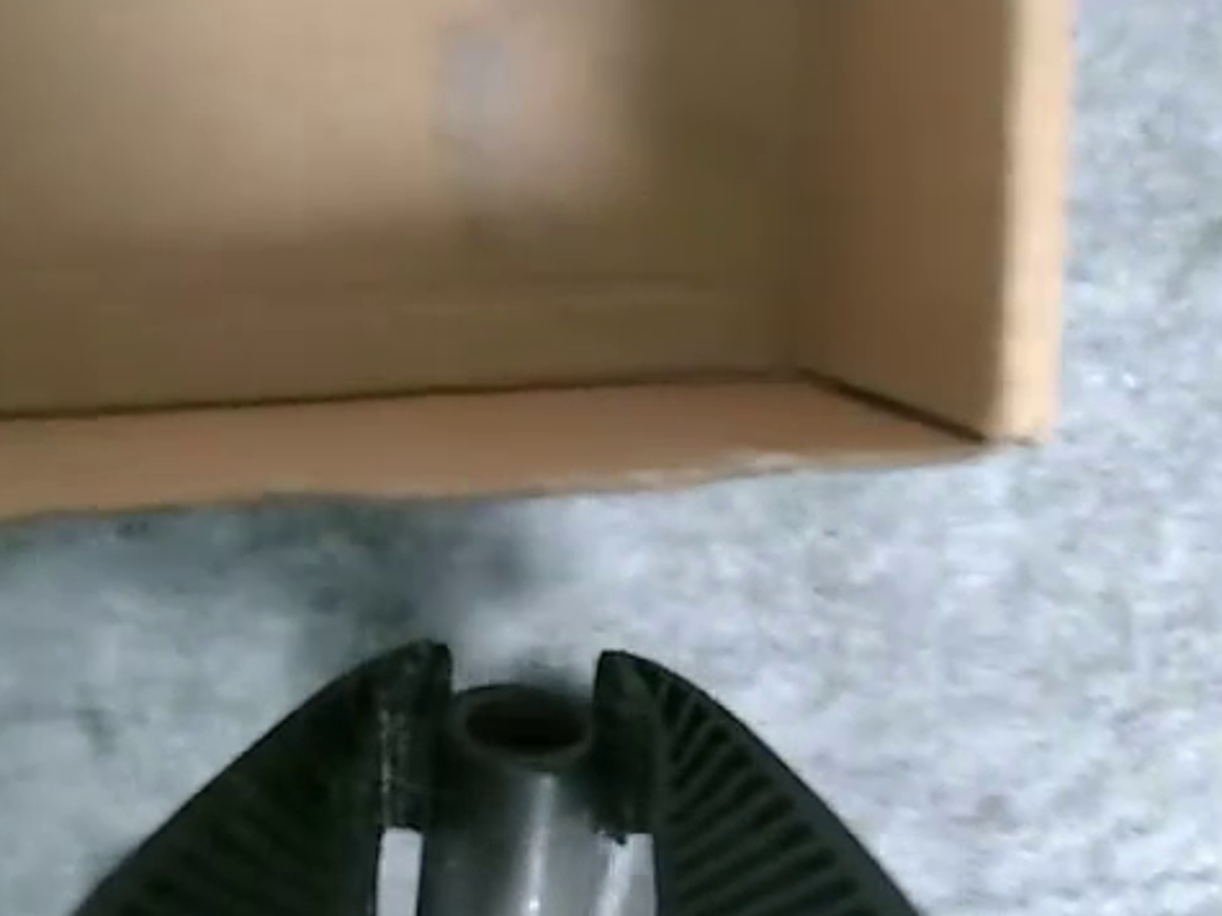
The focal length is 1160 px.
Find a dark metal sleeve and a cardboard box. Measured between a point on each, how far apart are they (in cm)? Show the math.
Dark metal sleeve: pixel (513, 847), depth ≈ 11.4 cm
Cardboard box: pixel (204, 173), depth ≈ 12.6 cm
Gap across the image ≈ 7.7 cm
Depth gap = 12.6 - 11.4 = 1.2 cm
Total distance = √(gap across the image² + depth gap²) = √(7.7² + 1.2²) = 7.8 cm
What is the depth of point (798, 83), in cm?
12.5
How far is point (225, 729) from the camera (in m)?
0.141
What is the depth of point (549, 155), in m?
0.127
